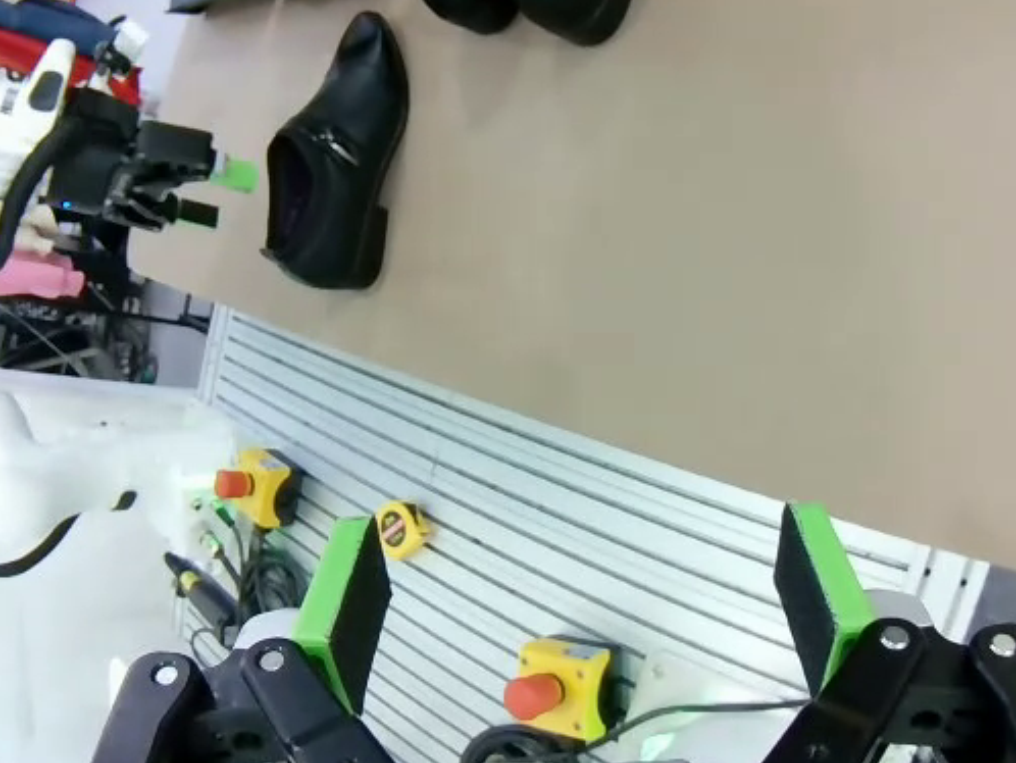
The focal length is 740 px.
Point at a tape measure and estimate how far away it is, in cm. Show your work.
Location: (402, 529)
Edges: (393, 500), (411, 554)
Size in pixels = sqrt((411 - 393)^2 + (554 - 500)^2) = 57 px
Actual size ≈ 6.0 cm
Depth = focal length * actual size / size in pixels = 740 * 6.0 / 57 = 77.9 cm
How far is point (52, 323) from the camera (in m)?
2.992
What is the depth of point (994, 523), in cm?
35.0
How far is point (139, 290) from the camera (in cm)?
287.5
